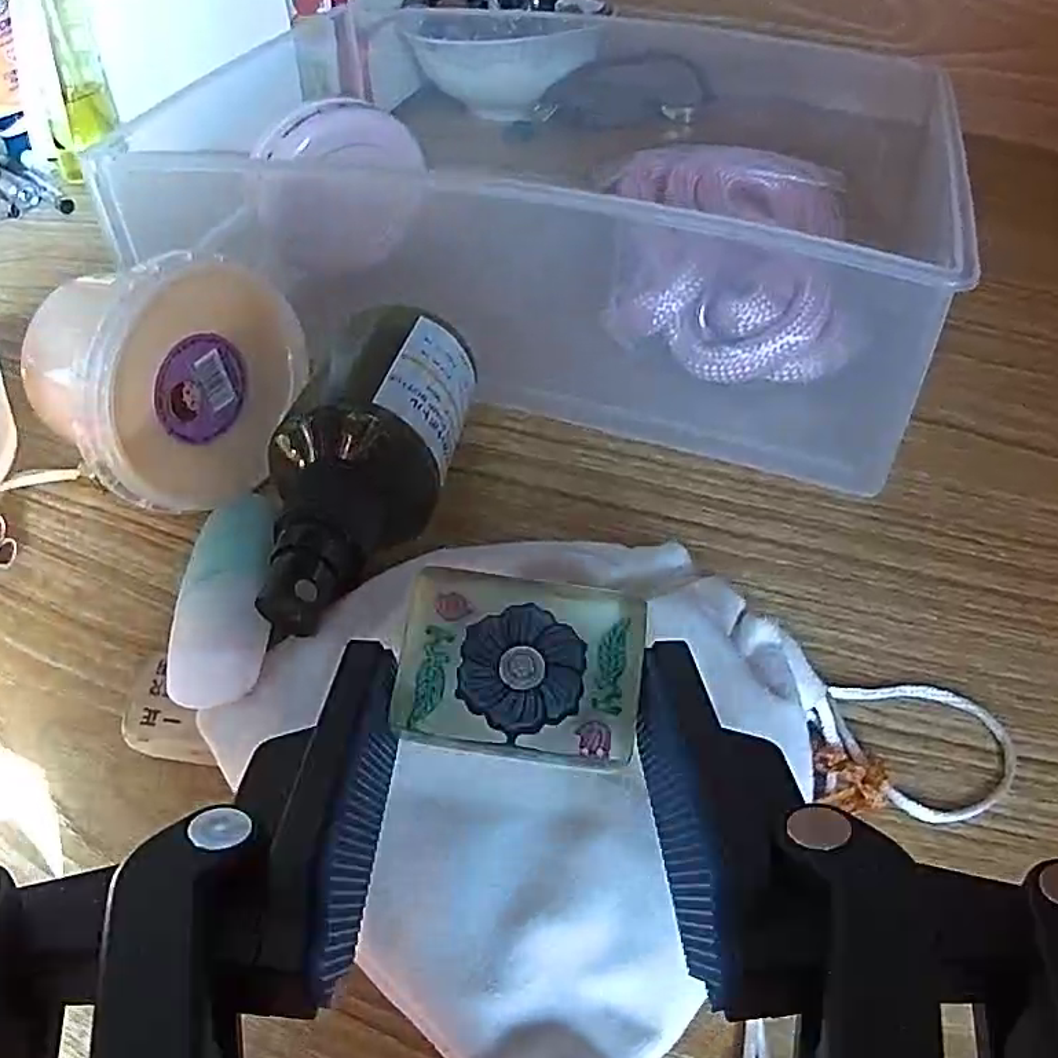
Could you tell me the width of the dark flower?
Answer: 1.9 centimetres
What distance separates the white drawstring pouch at (519, 926) from the camera?
Answer: 11.8 centimetres
What's the distance between the white drawstring pouch at (519, 926) and the dark flower at (519, 677)?
Answer: 4.2 centimetres
